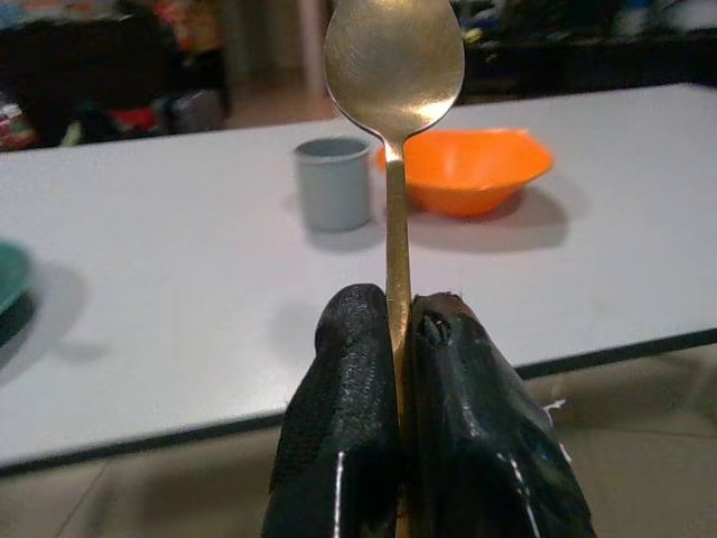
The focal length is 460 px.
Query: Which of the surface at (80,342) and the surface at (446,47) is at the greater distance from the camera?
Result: The surface at (80,342).
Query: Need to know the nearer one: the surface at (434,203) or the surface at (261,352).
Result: The surface at (261,352).
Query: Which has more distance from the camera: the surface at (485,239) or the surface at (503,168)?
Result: The surface at (503,168).
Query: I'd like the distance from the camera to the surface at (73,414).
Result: Approx. 28.7 cm.
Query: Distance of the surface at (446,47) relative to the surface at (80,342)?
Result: Approx. 34.6 cm.
